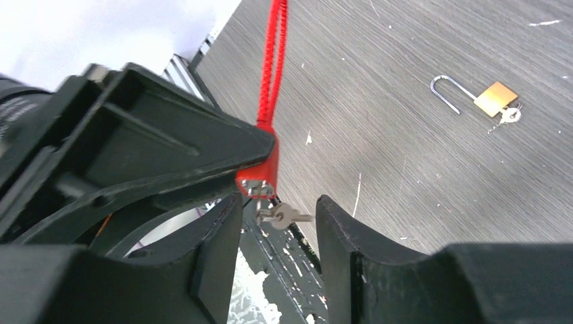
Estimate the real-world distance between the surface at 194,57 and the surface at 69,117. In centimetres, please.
56.9 centimetres

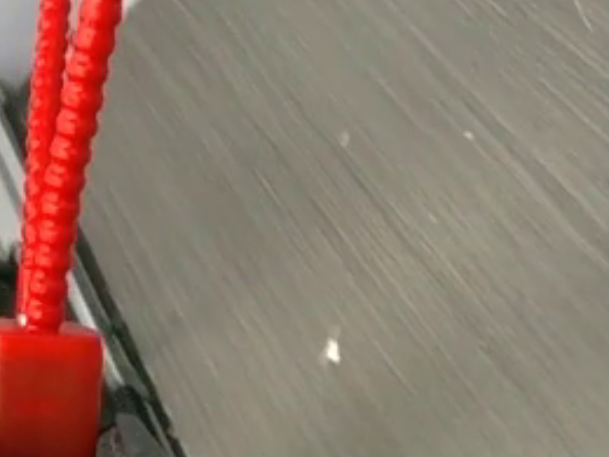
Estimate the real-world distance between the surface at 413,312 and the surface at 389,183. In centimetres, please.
7.3 centimetres

